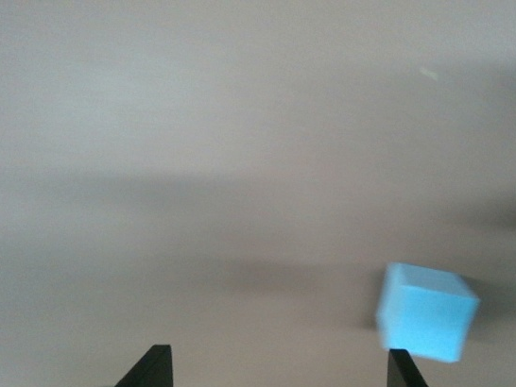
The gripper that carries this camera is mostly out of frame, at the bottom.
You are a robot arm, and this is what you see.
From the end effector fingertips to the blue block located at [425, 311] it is 16.0 centimeters.
